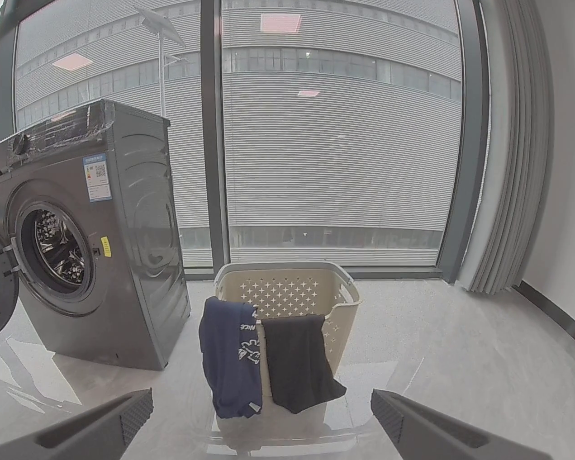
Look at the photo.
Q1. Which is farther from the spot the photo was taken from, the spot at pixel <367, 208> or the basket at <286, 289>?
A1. spot at pixel <367, 208>

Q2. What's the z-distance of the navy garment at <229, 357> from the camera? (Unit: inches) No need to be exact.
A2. 18

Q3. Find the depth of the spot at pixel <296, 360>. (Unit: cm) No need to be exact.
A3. 51

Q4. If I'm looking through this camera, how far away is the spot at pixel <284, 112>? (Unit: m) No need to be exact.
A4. 1.18

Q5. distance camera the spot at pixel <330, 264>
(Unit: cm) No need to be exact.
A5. 75

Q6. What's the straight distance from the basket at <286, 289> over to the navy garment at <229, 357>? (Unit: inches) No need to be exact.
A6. 13

